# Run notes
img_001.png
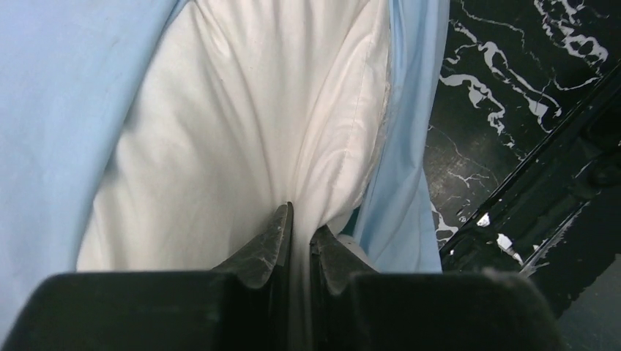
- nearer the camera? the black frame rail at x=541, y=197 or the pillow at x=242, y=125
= pillow
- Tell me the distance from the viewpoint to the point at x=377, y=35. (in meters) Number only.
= 0.156
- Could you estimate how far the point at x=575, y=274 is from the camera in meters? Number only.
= 0.307
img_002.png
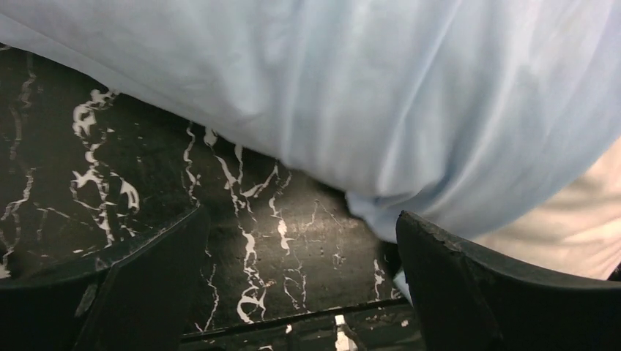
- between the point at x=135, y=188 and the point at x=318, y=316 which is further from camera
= point at x=318, y=316
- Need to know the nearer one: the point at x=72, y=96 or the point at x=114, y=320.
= point at x=114, y=320
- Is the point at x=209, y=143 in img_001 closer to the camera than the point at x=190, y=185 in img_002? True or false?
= true
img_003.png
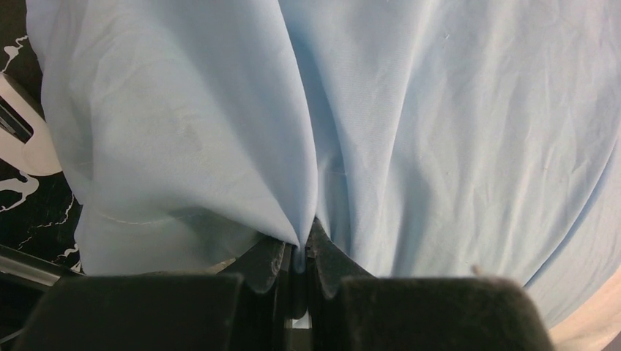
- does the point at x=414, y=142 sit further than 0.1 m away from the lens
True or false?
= true
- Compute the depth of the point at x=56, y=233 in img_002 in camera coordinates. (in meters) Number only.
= 0.267
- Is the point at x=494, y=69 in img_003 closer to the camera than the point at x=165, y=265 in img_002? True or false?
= false
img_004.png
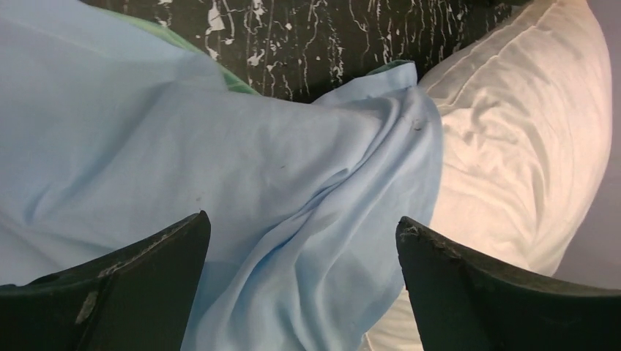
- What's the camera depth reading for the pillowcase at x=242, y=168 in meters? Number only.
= 0.216
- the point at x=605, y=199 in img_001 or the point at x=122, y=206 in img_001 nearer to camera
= point at x=122, y=206 in img_001
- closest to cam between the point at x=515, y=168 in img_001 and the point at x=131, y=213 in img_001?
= point at x=131, y=213 in img_001
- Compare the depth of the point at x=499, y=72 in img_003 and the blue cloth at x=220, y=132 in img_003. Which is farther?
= point at x=499, y=72 in img_003
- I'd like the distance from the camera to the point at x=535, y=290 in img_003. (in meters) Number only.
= 0.237
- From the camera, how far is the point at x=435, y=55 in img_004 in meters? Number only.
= 0.504
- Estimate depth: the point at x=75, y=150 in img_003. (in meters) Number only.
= 0.139
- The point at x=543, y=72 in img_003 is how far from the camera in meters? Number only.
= 0.224
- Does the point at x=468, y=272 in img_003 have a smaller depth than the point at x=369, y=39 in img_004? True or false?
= true
